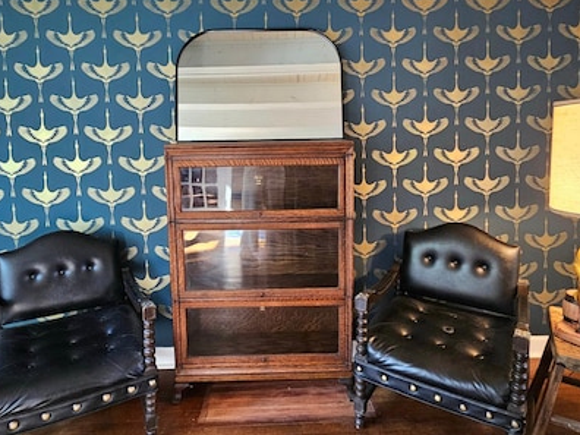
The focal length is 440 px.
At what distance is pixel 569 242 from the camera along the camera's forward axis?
2.70 meters

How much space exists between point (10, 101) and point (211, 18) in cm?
120

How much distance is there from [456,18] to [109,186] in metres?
2.18

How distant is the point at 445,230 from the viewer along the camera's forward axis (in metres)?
2.43

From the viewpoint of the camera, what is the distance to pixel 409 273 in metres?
2.48

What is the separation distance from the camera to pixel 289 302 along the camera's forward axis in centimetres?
232

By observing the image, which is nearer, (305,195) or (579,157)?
(579,157)

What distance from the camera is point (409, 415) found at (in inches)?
90.4

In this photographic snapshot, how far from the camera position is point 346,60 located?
2.44 meters

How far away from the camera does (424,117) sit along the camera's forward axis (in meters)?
2.52

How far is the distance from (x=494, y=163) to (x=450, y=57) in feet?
2.17

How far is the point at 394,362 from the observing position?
200cm

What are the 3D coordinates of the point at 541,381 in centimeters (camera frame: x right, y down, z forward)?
(116, 75, 215)

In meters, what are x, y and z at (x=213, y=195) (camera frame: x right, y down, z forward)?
(-0.38, -0.12, 2.21)

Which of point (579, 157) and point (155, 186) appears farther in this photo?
point (155, 186)

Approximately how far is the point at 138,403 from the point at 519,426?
177 centimetres

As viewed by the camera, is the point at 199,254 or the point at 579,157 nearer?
the point at 579,157

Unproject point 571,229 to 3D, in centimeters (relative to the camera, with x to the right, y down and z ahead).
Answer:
(167, 6, 268)

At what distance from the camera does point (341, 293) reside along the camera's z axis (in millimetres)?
2301

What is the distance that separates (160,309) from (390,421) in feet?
4.56

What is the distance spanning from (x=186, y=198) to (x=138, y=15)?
3.52 feet
